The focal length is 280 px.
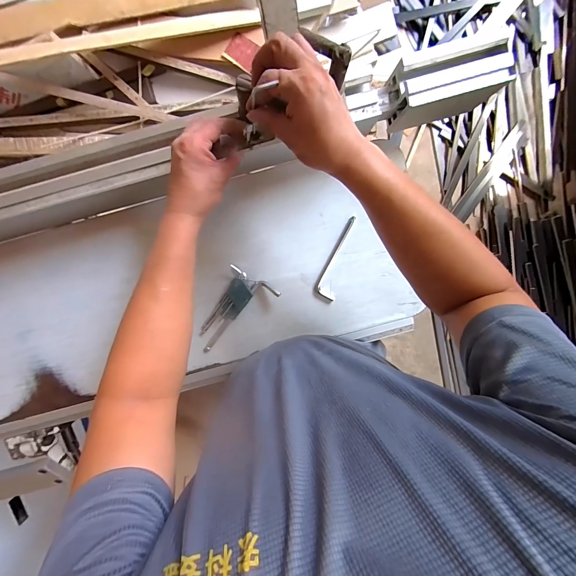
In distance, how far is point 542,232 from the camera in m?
1.51

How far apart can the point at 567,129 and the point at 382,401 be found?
2303 mm

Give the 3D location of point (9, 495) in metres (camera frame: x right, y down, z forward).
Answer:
(-0.822, 0.615, 0.824)

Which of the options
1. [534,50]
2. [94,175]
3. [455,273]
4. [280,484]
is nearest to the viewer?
[280,484]

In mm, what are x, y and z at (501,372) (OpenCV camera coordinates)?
(190, 75, 247)

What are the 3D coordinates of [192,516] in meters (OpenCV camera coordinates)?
(-0.072, 0.171, 0.209)

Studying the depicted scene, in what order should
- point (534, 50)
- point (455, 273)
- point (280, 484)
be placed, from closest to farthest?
point (280, 484), point (455, 273), point (534, 50)

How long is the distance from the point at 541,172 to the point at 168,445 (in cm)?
219.9

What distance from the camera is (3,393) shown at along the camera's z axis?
0.55 meters

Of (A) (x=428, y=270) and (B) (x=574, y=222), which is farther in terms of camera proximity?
(B) (x=574, y=222)

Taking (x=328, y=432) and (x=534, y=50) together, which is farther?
(x=534, y=50)

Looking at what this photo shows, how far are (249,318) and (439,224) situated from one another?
35.1 centimetres

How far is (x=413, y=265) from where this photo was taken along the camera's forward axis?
1.171 ft

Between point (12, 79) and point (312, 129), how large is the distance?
793 millimetres

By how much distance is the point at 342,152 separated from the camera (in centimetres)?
30.0

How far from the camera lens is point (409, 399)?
0.26 metres

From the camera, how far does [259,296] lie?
0.53 metres

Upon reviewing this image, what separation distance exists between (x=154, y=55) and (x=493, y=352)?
33.30 inches

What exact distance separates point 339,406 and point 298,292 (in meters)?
0.28

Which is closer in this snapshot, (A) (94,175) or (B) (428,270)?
(B) (428,270)

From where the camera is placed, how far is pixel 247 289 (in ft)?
1.69

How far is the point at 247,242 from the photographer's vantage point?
52.0 cm

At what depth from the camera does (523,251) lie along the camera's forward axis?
57.39 inches
